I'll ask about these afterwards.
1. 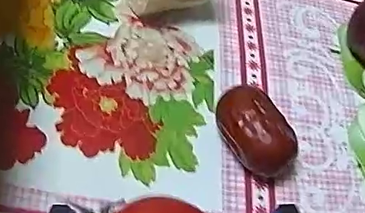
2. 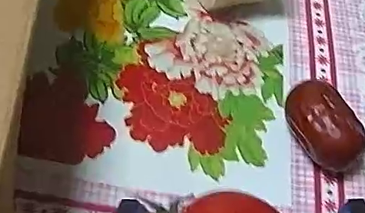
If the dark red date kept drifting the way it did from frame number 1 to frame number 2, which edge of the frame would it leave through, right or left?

Right

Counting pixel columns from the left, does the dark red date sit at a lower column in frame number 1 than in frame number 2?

Yes

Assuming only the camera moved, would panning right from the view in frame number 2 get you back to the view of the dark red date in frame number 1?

Yes

